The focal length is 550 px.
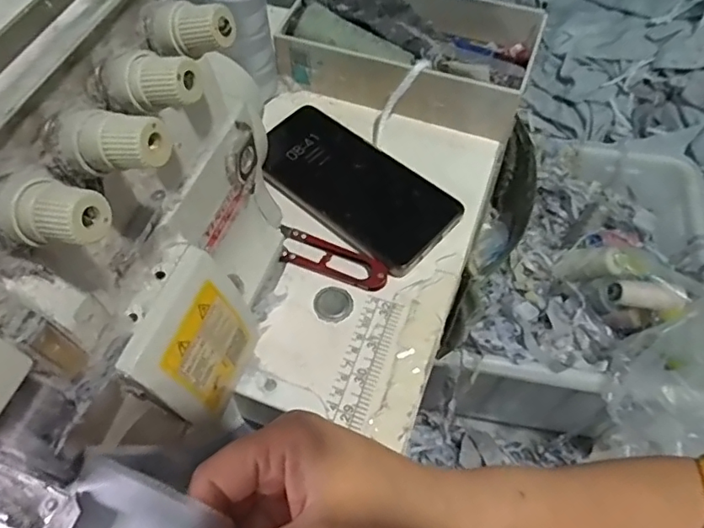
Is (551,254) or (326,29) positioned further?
(551,254)

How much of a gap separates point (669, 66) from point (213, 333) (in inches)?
68.52

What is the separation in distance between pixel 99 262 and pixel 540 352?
28.99 inches

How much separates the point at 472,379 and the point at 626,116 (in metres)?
1.120

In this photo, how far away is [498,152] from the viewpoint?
46.2 cm

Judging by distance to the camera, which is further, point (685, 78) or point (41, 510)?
point (685, 78)

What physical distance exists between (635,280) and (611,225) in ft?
0.408

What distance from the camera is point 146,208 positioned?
0.235 m

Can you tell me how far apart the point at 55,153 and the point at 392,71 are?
315mm

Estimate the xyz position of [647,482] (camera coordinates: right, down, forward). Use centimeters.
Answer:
(15.5, 11.6, 30.0)

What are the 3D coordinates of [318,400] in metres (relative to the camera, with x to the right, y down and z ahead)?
(-0.022, 0.085, 0.340)

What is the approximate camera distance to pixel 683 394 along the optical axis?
2.670ft

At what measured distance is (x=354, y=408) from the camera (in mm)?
338

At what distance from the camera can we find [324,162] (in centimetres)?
42.5

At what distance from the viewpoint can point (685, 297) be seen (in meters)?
0.894

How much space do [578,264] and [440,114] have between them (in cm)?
57.2

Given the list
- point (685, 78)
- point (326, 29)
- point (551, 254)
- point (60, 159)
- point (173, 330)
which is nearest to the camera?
point (60, 159)

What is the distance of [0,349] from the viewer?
0.160 metres

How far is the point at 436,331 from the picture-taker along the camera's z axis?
0.369 m

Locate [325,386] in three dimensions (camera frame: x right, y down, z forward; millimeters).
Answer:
(-18, 78, 345)

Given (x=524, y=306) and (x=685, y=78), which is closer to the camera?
(x=524, y=306)

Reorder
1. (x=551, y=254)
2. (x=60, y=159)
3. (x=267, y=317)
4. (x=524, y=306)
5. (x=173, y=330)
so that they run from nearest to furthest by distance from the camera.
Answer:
(x=60, y=159)
(x=173, y=330)
(x=267, y=317)
(x=524, y=306)
(x=551, y=254)

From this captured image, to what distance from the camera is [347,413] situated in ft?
1.106
